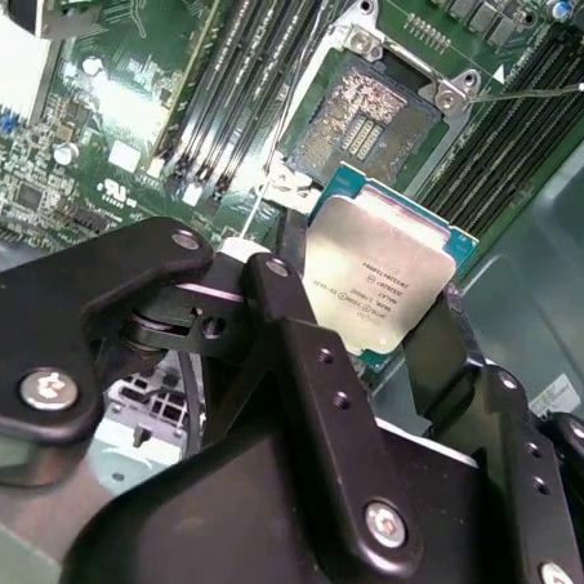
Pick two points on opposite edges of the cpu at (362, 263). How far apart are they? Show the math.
Actual size ≈ 4.2 cm
Edge pixels: (307, 230), (429, 305)
Size in pixels = √((429 − 307)² + (305 − 230)²) = 143 px
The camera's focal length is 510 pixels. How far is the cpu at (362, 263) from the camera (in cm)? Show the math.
Depth = focal length × actual size ÷ size in pixels = 510 × 4.2 ÷ 143 = 15.0 cm
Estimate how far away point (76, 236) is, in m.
0.27
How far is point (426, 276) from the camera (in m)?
0.14
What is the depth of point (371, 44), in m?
0.21
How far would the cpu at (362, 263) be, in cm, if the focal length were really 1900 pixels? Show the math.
Depth = focal length × actual size ÷ size in pixels = 1900 × 4.2 ÷ 143 = 55.8 cm
